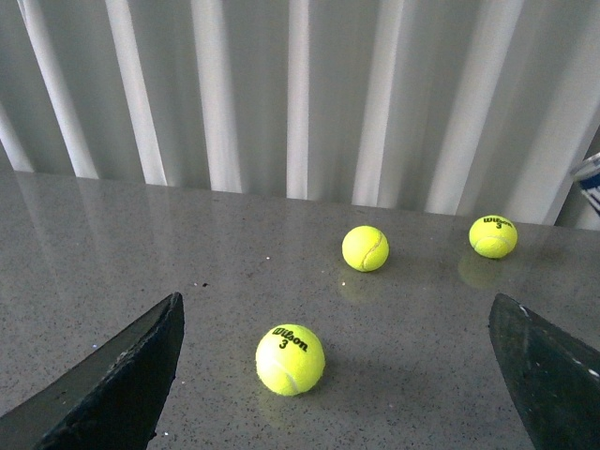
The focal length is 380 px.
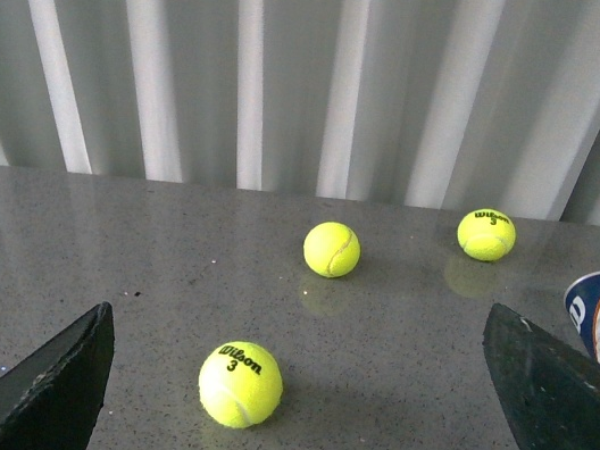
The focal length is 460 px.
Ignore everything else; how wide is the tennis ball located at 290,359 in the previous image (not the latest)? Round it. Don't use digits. seven centimetres
